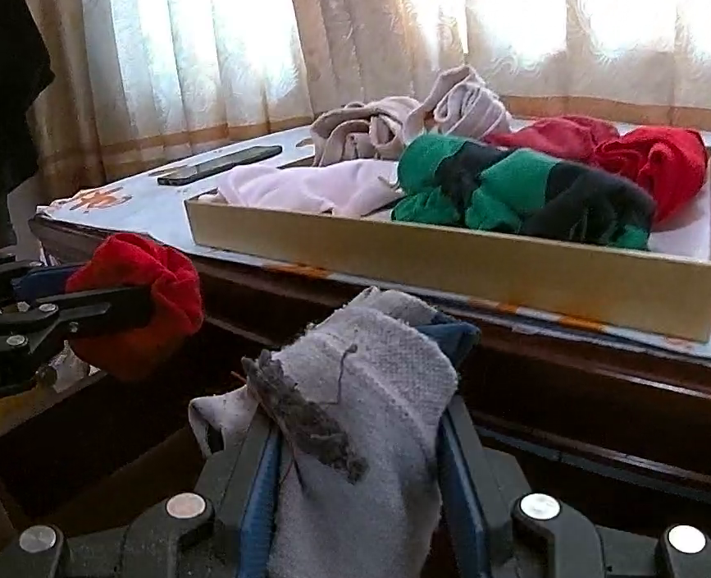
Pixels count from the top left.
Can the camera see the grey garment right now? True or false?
true
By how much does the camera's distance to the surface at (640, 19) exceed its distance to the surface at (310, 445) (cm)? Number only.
42
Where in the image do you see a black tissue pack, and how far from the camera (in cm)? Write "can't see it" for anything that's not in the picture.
can't see it
